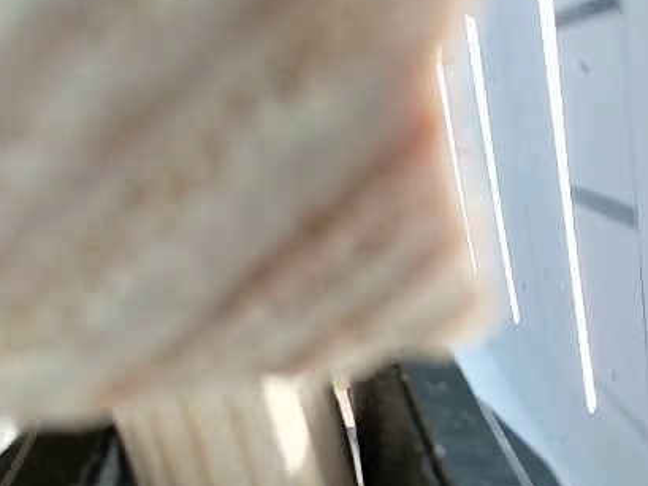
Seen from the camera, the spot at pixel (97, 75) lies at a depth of 5.6 centimetres.
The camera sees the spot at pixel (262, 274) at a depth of 6.0 centimetres.
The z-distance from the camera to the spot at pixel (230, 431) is 5.7 centimetres.
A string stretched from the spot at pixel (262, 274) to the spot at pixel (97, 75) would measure 3.1 centimetres.
